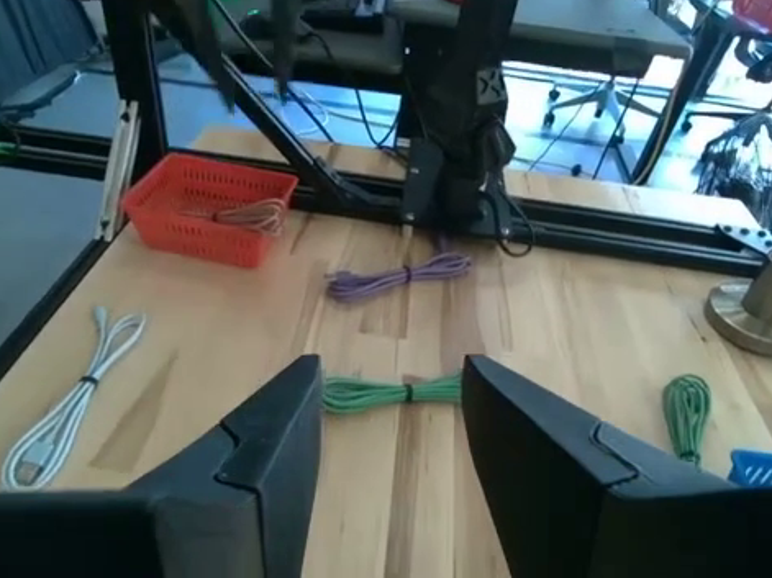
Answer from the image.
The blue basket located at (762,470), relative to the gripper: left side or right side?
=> My answer: right.
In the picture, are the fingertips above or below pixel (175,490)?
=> In the picture, the fingertips are above pixel (175,490).
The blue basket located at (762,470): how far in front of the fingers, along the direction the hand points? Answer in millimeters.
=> 196 millimeters more.
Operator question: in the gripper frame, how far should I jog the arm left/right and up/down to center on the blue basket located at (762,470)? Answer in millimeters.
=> It's 272 millimeters to the right and 191 millimeters down.
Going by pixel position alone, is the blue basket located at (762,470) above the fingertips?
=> No.
